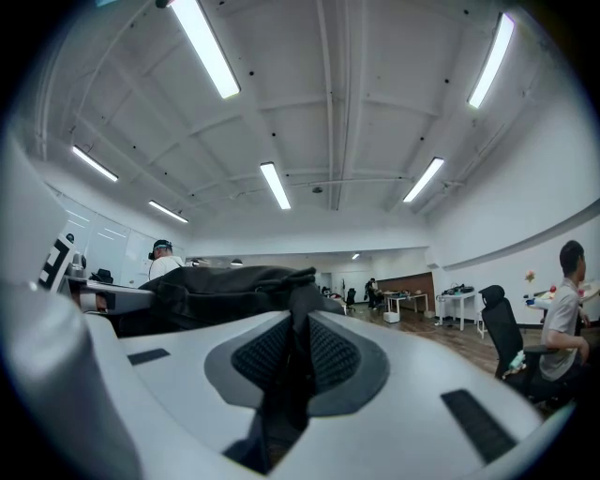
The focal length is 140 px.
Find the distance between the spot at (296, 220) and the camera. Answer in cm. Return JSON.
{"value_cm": 425}
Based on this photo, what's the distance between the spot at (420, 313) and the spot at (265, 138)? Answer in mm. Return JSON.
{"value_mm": 7114}
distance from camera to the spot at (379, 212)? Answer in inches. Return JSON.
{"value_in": 157}
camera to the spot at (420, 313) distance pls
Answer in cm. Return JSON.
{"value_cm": 406}
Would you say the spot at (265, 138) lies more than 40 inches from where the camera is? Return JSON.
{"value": true}
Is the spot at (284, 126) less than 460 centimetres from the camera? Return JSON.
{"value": true}
